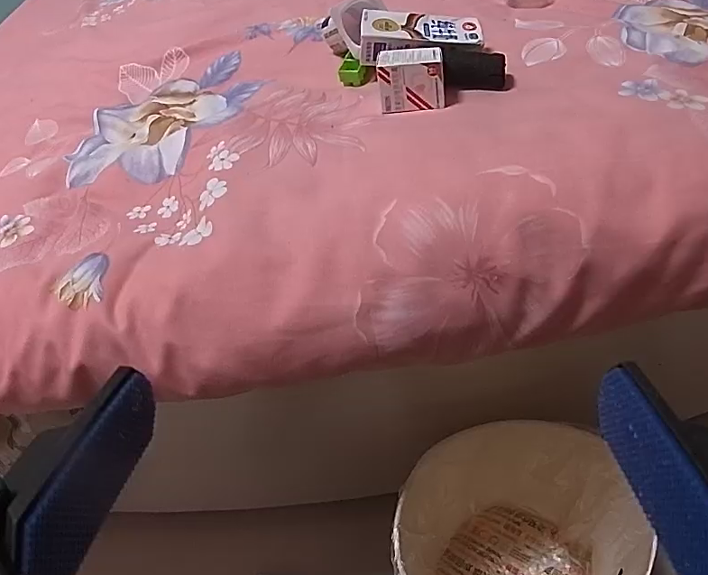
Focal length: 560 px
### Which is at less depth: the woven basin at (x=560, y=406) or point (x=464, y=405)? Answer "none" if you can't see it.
none

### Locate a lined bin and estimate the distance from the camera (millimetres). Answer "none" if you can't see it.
(x=522, y=531), 703 mm

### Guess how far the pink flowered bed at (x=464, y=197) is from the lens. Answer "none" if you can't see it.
353 mm

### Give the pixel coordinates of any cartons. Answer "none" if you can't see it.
(x=416, y=66)

